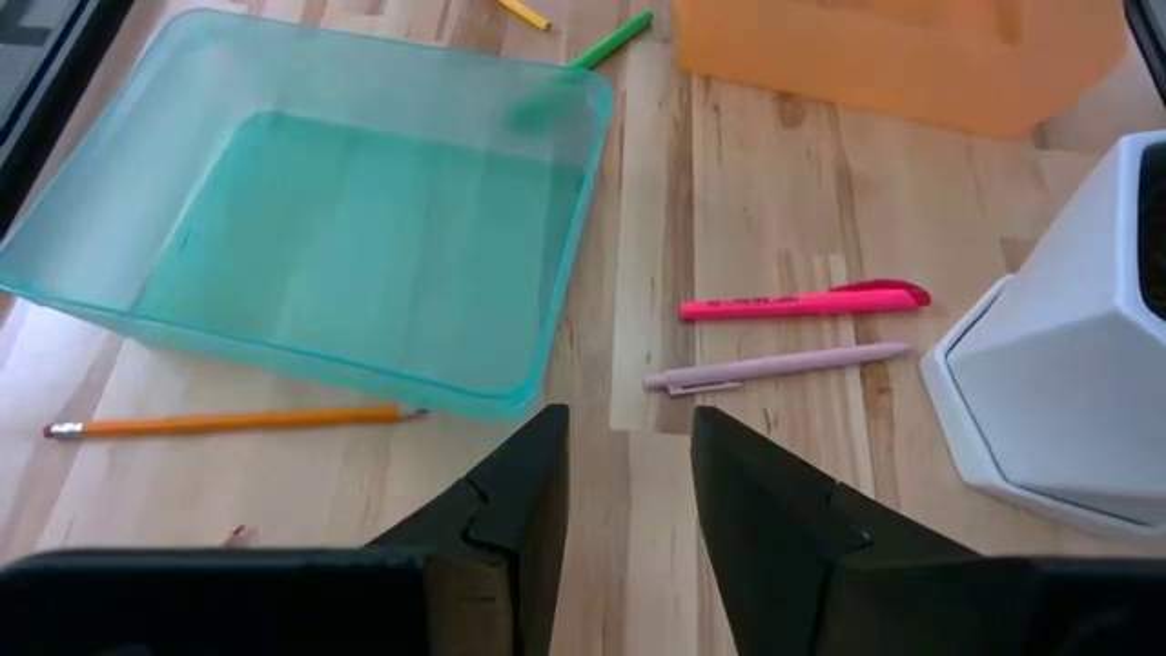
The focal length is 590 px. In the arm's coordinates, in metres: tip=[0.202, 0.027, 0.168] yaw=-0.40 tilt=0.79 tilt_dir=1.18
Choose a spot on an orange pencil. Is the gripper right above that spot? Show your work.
Orange pencil: pixel (239, 423)
Going straight down, the gripper lands at: (613, 541)
Offset right in the picture: about -0.190 m
Offset up in the picture: about 0.056 m
Picture right, in the arm's axes = (cos(yaw), sin(yaw)) = (cos(-0.40), sin(-0.40)) = (0.921, -0.389)
Picture up, in the arm's axes = (-sin(yaw), cos(yaw)) = (0.389, 0.921)
Move = offset right * picture right + offset up * picture up = -0.190 * (0.921, -0.389) + 0.056 * (0.389, 0.921) = (-0.153, 0.125) m
Target = tip + move = (0.202, 0.027) + (-0.153, 0.125) = (0.049, 0.152) m
Length of the move = sqrt((-0.153)^2 + 0.125^2) = 0.198 m
Lined up (within 0.02 m)? 0.198 >= 0.02, so no
